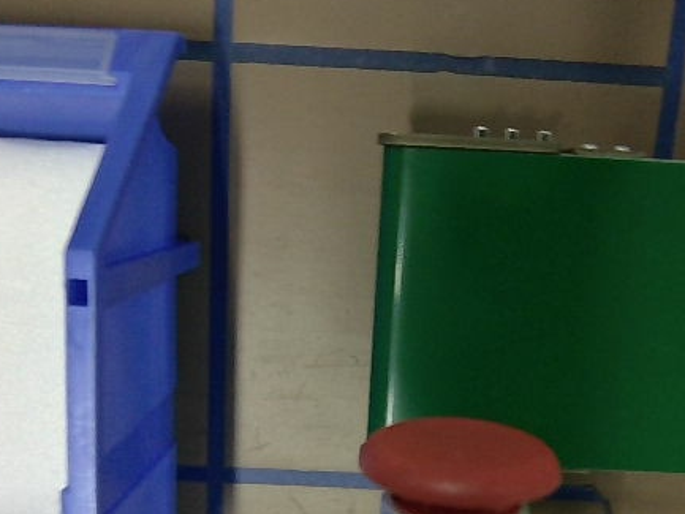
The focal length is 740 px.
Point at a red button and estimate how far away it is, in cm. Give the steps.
Pixel: (464, 472)
Endpoints: (364, 472), (559, 472)
Apparent size = 559 - 364 = 195 px
Real size ≈ 4.1 cm
Distance from the camera = focal length * real size / apparent size = 740 * 4.1 / 195 = 15.6 cm
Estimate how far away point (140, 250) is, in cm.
34.7
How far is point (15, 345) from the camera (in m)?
0.40
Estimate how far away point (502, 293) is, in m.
0.35
